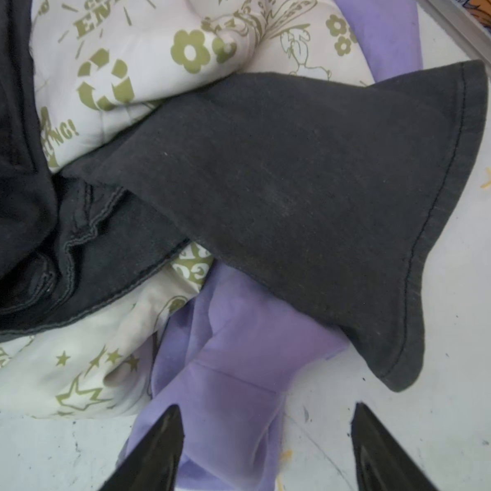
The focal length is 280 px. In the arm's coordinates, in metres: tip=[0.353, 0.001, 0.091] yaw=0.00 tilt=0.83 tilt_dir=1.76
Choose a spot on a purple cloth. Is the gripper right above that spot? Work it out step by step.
Purple cloth: pixel (239, 342)
Where the gripper would land: (273, 411)
Offset right in the image ≈ -0.013 m
Offset up in the image ≈ 0.026 m
Image right, in the arm's axes = (cos(yaw), sin(yaw)) = (cos(0.00), sin(0.00)) = (1.000, 0.000)
Image up, in the arm's axes = (-sin(yaw), cos(yaw)) = (0.000, 1.000)
Move = offset right × image right + offset up × image up = -0.013 × (1.000, 0.000) + 0.026 × (0.000, 1.000) = (-0.013, 0.026) m
New position = tip + move = (0.353, 0.001) + (-0.013, 0.026) = (0.340, 0.027) m
Length of the move = √((-0.013)² + 0.026²) = 0.029 m
Lined up (within 0.02 m)? 0.029 ≥ 0.02, so no
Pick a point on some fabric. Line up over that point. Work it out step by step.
Fabric: pixel (119, 55)
Where the gripper would land: (273, 411)
Offset right in the image ≈ -0.063 m
Offset up in the image ≈ 0.146 m
Image right, in the arm's axes = (cos(yaw), sin(yaw)) = (cos(0.00), sin(0.00)) = (1.000, 0.000)
Image up, in the arm's axes = (-sin(yaw), cos(yaw)) = (0.000, 1.000)
Move = offset right × image right + offset up × image up = -0.063 × (1.000, 0.000) + 0.146 × (0.000, 1.000) = (-0.063, 0.146) m
New position = tip + move = (0.353, 0.001) + (-0.063, 0.146) = (0.290, 0.147) m
Length of the move = √((-0.063)² + 0.146²) = 0.159 m
Lined up to begin with (within 0.02 m)? 0.159 ≥ 0.02, so no
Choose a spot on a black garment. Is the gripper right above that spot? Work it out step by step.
Black garment: pixel (316, 194)
Where the gripper would land: (273, 411)
Offset right in the image ≈ 0.025 m
Offset up in the image ≈ 0.095 m
Image right, in the arm's axes = (cos(yaw), sin(yaw)) = (cos(0.00), sin(0.00)) = (1.000, 0.000)
Image up, in the arm's axes = (-sin(yaw), cos(yaw)) = (0.000, 1.000)
Move = offset right × image right + offset up × image up = 0.025 × (1.000, 0.000) + 0.095 × (0.000, 1.000) = (0.025, 0.095) m
New position = tip + move = (0.353, 0.001) + (0.025, 0.095) = (0.378, 0.096) m
Length of the move = √(0.025² + 0.095²) = 0.098 m
Lined up (within 0.02 m)? 0.098 ≥ 0.02, so no
